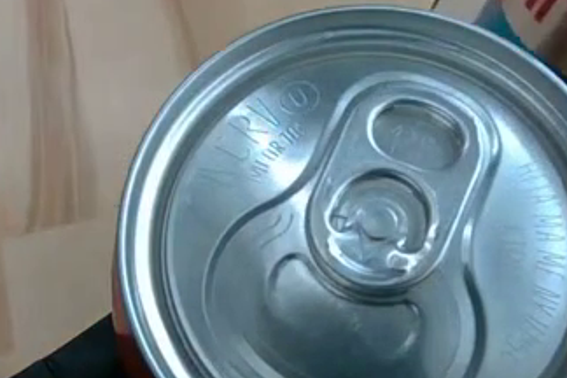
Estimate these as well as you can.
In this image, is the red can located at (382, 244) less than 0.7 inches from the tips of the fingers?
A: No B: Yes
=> A: No
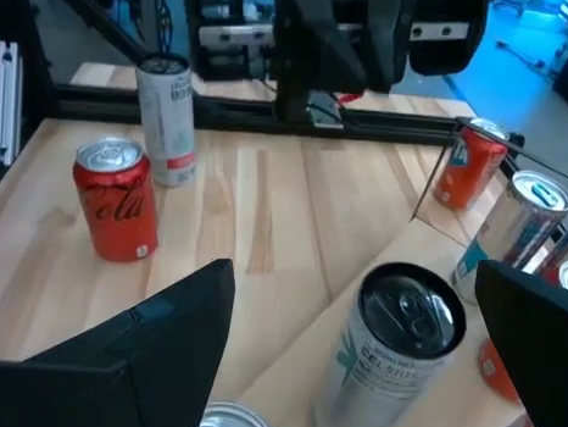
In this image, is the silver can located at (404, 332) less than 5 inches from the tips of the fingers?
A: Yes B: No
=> A: Yes
